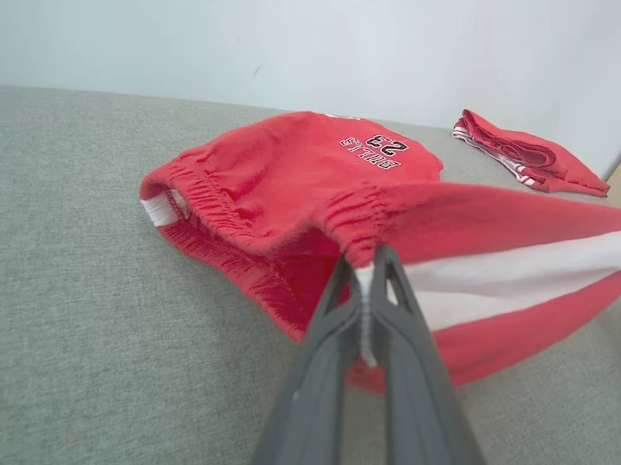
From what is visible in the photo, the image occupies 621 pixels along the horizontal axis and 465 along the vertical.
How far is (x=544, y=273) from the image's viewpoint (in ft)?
0.531

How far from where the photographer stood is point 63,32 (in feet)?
1.617

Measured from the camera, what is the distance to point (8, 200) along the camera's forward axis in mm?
227

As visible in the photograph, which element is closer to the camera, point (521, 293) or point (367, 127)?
point (521, 293)

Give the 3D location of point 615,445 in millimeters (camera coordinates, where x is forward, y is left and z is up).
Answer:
(202, -193, -136)

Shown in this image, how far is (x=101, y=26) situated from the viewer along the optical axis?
1.646ft

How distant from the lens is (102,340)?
0.582 feet

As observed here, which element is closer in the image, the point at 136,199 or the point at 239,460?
the point at 239,460

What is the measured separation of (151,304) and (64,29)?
0.465 metres

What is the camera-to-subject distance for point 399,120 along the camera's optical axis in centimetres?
74.6

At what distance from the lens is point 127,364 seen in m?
0.172

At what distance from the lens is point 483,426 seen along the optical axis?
18.9 cm

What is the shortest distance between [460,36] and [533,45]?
20.6 centimetres

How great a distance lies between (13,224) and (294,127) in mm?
212

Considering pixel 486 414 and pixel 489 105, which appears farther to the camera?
pixel 489 105

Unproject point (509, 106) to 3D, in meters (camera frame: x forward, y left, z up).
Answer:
(0.827, -0.464, 0.297)

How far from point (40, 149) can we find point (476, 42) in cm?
73.4

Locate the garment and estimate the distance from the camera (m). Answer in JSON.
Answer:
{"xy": [299, 178], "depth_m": 0.294}
